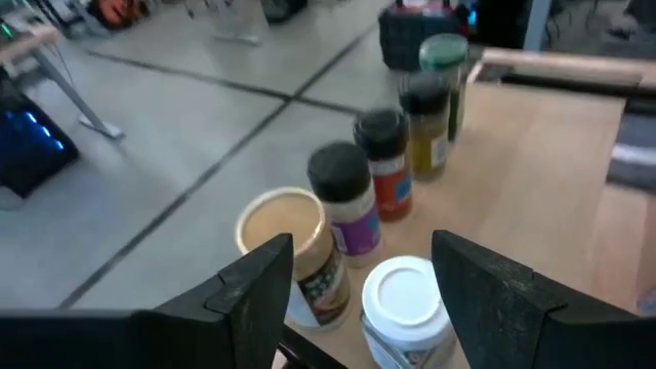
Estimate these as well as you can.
Prompt: In top-left-origin pixel coordinates, would checking whether the y of the black-lidded orange bottle near (x=381, y=126) is below the y of the white-lidded jar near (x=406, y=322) numerically return true?
Response: Yes.

Prompt: If a point cloud filter discards everything nearer than a cutoff distance, which of the black-lidded orange bottle near (x=381, y=126) or the white-lidded jar could survive while the other is cut?
Response: The black-lidded orange bottle.

